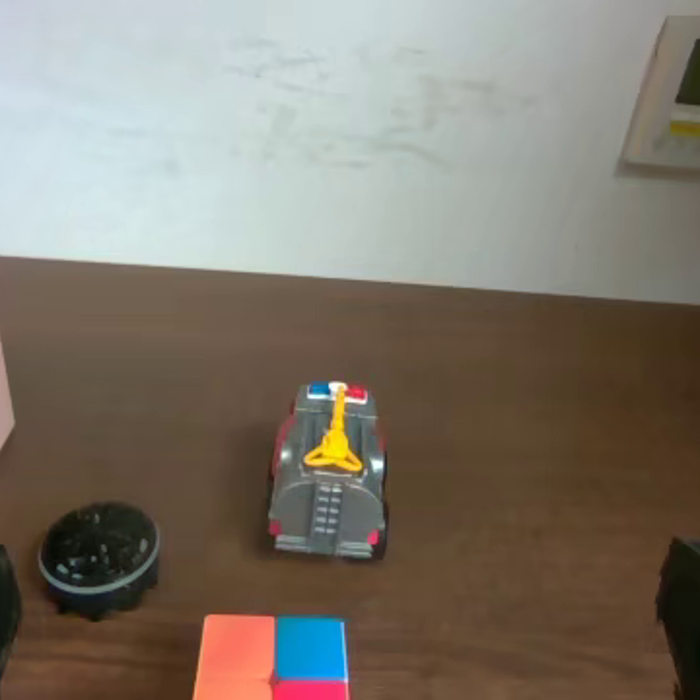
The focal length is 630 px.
**Forward distance along the gripper's pointing direction, fingertips to the toy car?**
Close to 14.6 centimetres.

**Tell me which way, left or right, the TCP should go for the colour cube.**
Looks like left.

**how far do I still have to push forward to be even with the black round puck**
Around 14.0 centimetres forward.

